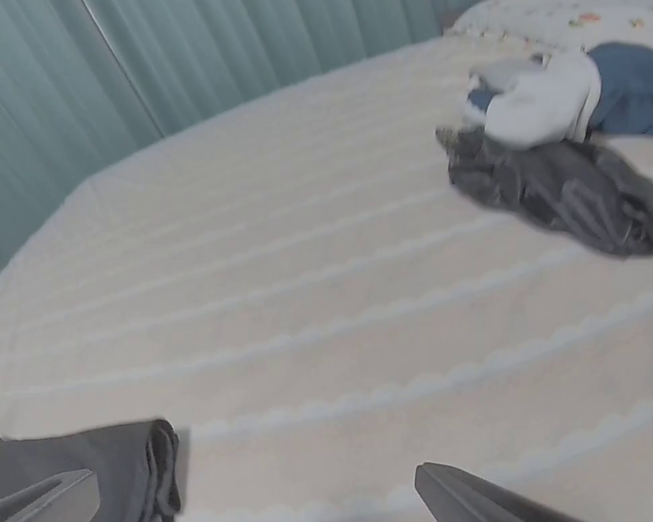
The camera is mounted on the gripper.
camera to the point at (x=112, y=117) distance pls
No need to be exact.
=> That's 140 cm.
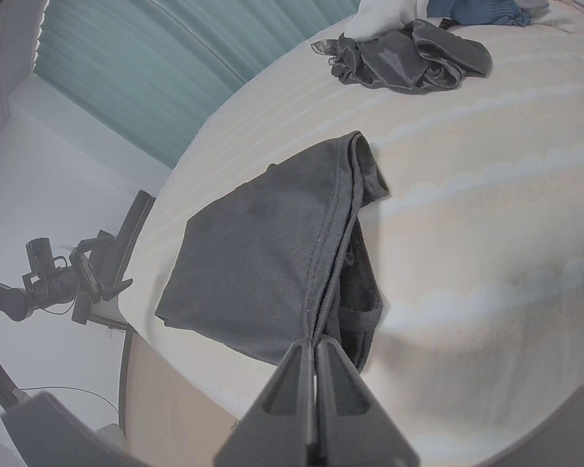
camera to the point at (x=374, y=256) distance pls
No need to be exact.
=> That's 12 cm.
